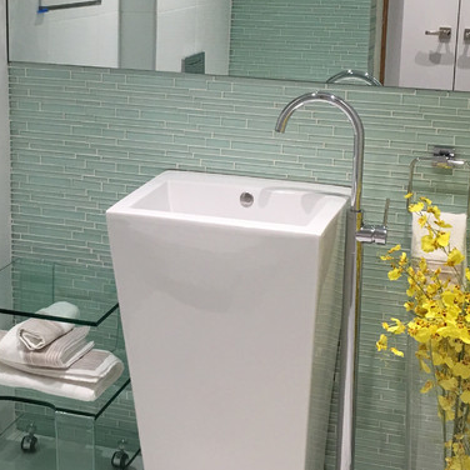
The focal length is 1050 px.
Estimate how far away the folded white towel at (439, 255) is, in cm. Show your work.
Edges: (444, 212), (444, 280)
Real size ~ 16.3 cm
Apparent size = 280 - 212 = 68 px
Distance from the camera = focal length * real size / apparent size = 1050 * 16.3 / 68 = 251.7 cm
